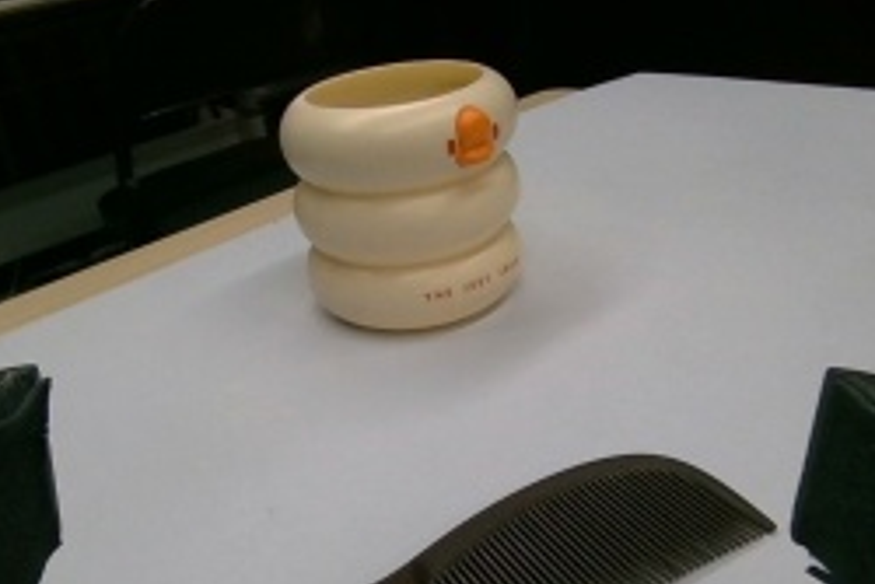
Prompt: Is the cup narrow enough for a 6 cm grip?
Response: No

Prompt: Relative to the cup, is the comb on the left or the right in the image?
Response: right

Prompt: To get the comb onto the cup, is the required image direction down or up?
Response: up

